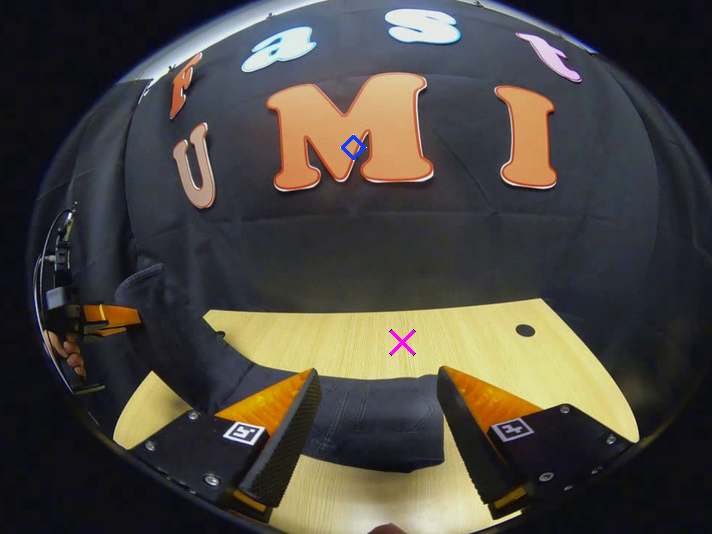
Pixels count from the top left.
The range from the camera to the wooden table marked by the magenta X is 53.2 cm.
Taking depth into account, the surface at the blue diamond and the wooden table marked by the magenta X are 51.1 cm apart.
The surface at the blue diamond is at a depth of 44.7 cm.
